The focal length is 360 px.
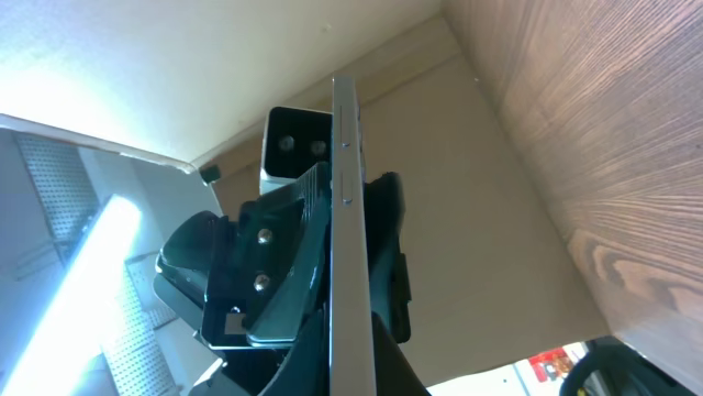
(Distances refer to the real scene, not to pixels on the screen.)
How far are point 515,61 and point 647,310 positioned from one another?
16.14 inches

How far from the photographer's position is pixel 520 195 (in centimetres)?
75.5

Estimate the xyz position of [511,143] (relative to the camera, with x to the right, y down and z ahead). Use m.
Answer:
(0.355, -0.116, 0.771)

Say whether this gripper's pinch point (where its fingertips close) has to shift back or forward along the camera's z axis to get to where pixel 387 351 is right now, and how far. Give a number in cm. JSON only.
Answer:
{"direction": "back", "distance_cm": 2.6}

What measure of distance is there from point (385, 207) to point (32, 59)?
635 mm

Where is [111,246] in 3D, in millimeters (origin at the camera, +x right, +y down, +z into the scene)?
(-1394, 294, 2082)

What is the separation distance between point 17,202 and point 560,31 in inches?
107.50

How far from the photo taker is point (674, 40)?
24.9 cm

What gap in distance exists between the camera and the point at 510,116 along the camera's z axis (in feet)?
2.324

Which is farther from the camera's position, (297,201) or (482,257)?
(482,257)

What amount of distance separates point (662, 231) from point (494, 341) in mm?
475

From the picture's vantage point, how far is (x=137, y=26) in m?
0.525

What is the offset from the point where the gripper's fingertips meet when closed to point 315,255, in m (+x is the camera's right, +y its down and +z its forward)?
(-0.010, -0.016, 0.023)

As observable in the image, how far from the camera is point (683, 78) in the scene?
0.843 feet

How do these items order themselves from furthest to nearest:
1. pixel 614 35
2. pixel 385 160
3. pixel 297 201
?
pixel 385 160
pixel 614 35
pixel 297 201

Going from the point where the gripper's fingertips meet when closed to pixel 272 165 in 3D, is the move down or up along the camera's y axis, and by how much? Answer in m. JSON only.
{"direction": "up", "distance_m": 0.052}

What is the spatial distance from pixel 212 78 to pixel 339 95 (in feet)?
2.212

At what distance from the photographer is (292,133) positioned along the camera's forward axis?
0.202m

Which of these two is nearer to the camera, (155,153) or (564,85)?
(564,85)

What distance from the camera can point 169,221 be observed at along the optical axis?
280.6 centimetres

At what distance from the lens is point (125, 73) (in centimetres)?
59.6

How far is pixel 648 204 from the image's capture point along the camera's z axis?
37.4 cm

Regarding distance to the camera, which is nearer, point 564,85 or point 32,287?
point 564,85

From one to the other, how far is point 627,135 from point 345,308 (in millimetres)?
409

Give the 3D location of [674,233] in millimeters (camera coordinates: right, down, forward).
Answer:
(328, 37, 354)

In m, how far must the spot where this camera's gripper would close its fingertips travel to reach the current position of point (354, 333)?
0.029

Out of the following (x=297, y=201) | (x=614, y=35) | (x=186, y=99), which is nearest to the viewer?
(x=297, y=201)
